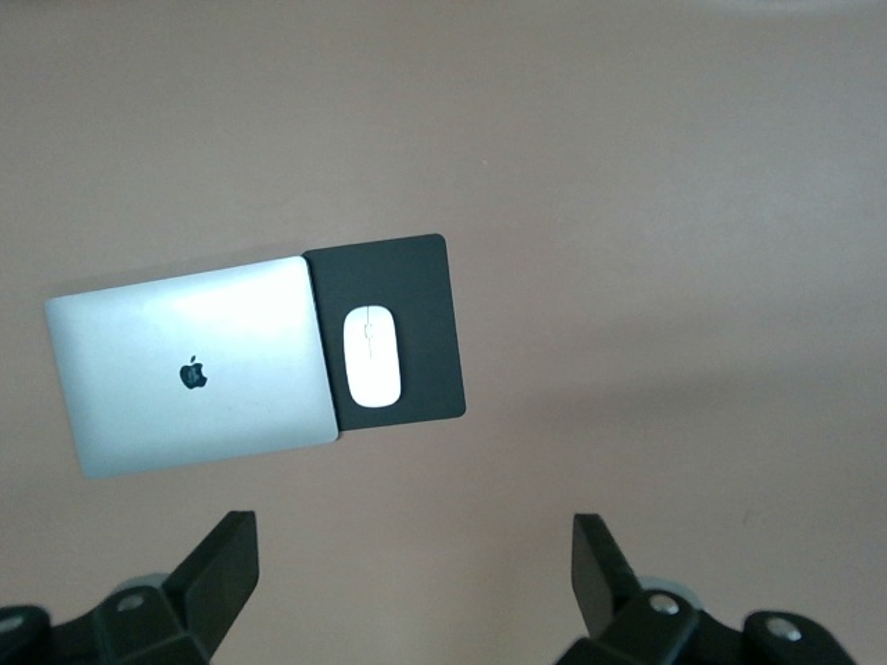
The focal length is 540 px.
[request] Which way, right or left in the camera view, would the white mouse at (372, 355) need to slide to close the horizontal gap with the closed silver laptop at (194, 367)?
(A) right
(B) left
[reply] (B)
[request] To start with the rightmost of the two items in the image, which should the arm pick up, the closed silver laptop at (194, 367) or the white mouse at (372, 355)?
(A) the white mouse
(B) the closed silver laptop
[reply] (A)
